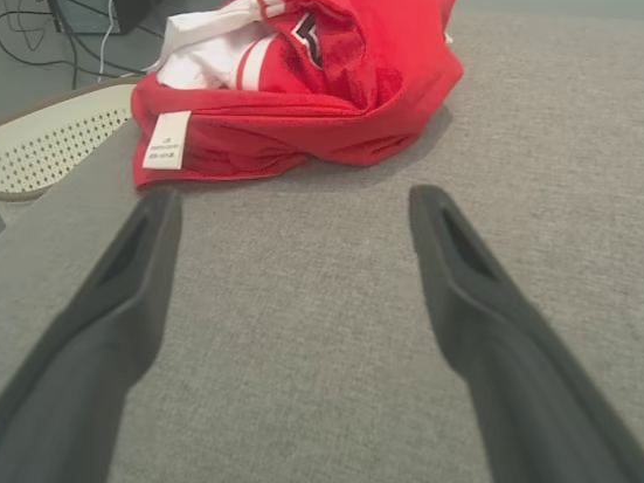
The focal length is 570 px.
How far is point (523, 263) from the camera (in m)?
0.239
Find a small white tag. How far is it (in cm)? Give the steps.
Pixel: (167, 144)
Opposite edges: (161, 168), (171, 113)
Apparent size = sqrt((171 - 161)^2 + (168 - 113)^2) = 56 px
Real size ≈ 2.8 cm
Distance from the camera = focal length * real size / apparent size = 570 * 2.8 / 56 = 28.5 cm
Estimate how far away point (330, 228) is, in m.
0.269
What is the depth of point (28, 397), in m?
0.065
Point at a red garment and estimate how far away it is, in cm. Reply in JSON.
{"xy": [359, 74], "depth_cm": 27.0}
